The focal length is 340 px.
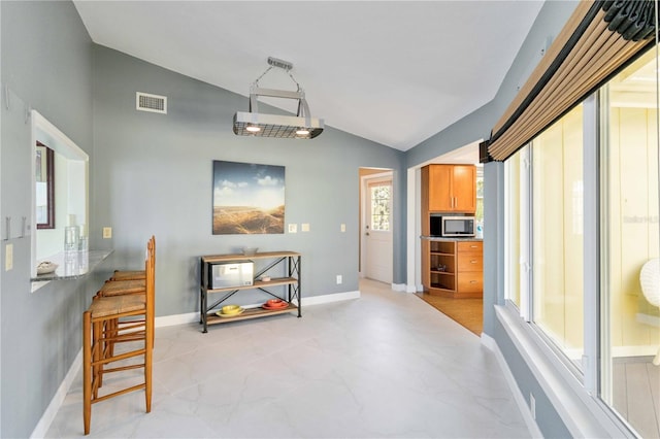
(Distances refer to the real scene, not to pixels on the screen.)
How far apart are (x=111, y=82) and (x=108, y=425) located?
3284 mm

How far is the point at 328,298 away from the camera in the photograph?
4.90 m

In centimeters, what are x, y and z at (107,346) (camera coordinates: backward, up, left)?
(-279, -105, 184)

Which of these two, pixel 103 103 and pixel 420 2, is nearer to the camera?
pixel 420 2

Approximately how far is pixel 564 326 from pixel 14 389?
2.81 m

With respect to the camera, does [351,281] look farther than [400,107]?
Yes

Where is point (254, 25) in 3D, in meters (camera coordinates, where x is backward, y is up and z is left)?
(-2.62, 1.51, 0.59)

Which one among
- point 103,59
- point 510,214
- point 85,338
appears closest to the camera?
point 85,338

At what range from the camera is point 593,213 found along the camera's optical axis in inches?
54.5

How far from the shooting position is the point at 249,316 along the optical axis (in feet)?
12.8

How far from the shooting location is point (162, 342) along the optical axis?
3.36 m

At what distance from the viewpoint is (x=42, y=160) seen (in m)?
2.54

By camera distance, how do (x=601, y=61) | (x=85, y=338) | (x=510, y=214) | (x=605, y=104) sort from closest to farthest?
1. (x=601, y=61)
2. (x=605, y=104)
3. (x=85, y=338)
4. (x=510, y=214)

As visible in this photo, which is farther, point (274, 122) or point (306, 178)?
point (306, 178)

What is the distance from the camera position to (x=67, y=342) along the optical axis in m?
2.52

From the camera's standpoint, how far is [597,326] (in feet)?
4.45

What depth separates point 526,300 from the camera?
2354 mm

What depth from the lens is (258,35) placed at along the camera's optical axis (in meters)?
2.76

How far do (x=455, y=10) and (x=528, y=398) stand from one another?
7.86 ft

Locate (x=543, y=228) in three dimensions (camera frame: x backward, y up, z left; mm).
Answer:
(-2211, -57, -1401)

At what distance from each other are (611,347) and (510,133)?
135 centimetres

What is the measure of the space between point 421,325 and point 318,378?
1.72 meters

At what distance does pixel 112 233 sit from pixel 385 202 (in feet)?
14.5
